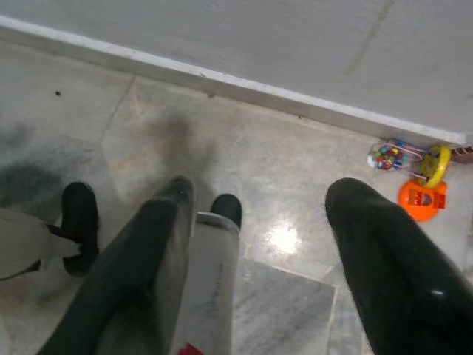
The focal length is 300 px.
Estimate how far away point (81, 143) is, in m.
0.663
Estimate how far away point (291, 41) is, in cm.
41.5
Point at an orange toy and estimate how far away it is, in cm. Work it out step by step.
Position in the image: (423, 203)
Edges: (420, 221), (423, 186)
Size in the image = √((423 - 420)² + (221 - 186)²) = 35 px
Physical size ≈ 7.4 cm
Depth = focal length × physical size / size in the image = 300 × 7.4 / 35 = 63.4 cm
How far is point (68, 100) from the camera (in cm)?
66.9
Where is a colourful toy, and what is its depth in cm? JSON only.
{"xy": [396, 154], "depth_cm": 63.4}
